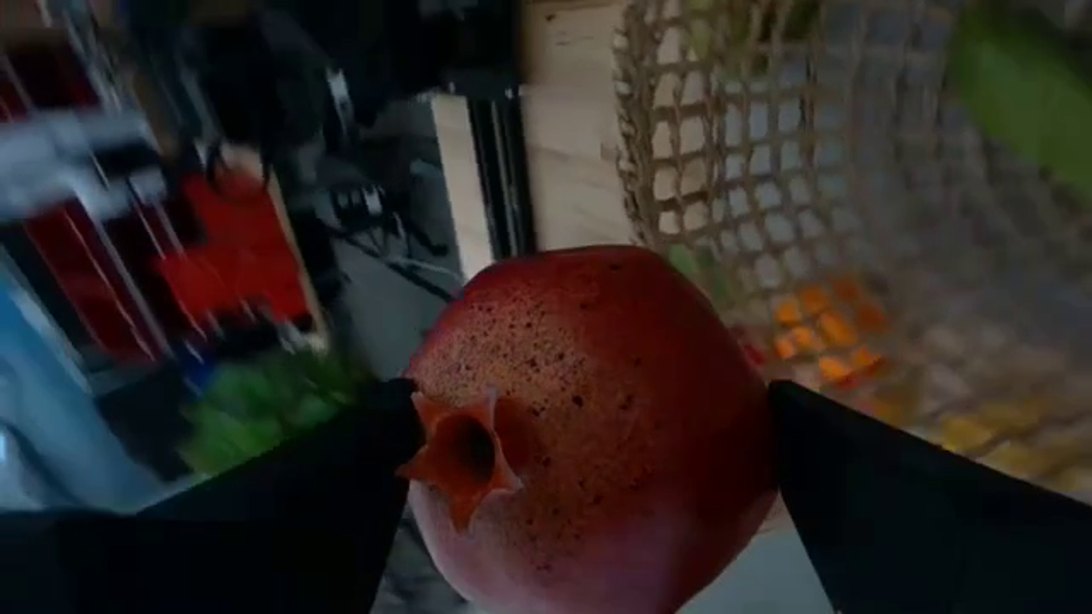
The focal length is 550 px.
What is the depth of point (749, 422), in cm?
9.1
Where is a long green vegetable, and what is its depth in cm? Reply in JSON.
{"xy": [1017, 75], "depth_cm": 27.4}
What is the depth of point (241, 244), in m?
2.329
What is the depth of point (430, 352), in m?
0.098
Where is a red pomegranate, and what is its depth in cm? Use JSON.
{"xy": [589, 469], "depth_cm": 8.2}
